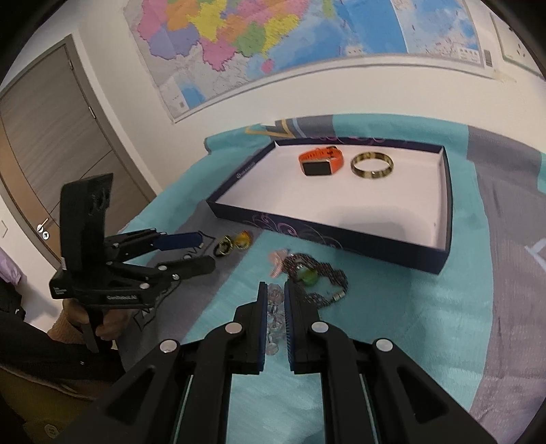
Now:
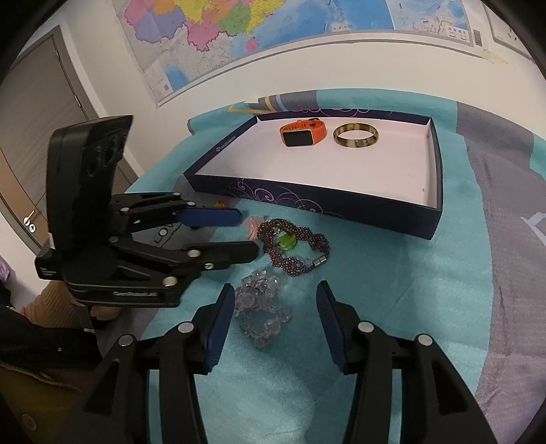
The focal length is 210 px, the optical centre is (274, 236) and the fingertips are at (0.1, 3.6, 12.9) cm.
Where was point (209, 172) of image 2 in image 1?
[231, 202]
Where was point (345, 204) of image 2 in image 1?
[362, 243]
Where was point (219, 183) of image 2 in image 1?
[242, 214]
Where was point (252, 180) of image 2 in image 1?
[275, 215]
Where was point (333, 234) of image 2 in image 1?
[351, 269]
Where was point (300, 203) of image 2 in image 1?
[321, 239]
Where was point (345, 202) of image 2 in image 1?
[362, 241]
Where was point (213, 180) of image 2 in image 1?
[236, 210]
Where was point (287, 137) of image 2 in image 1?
[306, 167]
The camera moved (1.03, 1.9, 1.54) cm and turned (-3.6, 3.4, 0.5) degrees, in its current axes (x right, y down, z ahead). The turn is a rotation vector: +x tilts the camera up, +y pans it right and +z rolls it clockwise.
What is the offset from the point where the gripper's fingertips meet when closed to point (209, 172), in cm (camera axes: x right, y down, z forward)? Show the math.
Same point in image 1: (231, 202)
Lens distortion: too large to triangulate
Estimated depth ≈ 28.9 cm
Right of the camera ≈ -9.6 cm
Down from the camera ≈ -9.4 cm
Offset = (right, down, depth) - fingertips = (-9.6, -9.4, 28.9) - (0.1, 3.6, 12.9) = (-9.7, -13.0, 16.0) cm
If I closed now, would that point be between the fingertips? no
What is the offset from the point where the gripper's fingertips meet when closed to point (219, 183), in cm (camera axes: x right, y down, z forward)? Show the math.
Same point in image 1: (242, 214)
Lens distortion: too large to triangulate
Estimated depth ≈ 23.1 cm
Right of the camera ≈ -6.3 cm
Down from the camera ≈ -6.1 cm
Offset = (right, down, depth) - fingertips = (-6.3, -6.1, 23.1) - (0.1, 3.6, 12.9) = (-6.4, -9.7, 10.2) cm
If I closed now, would that point be between the fingertips? no
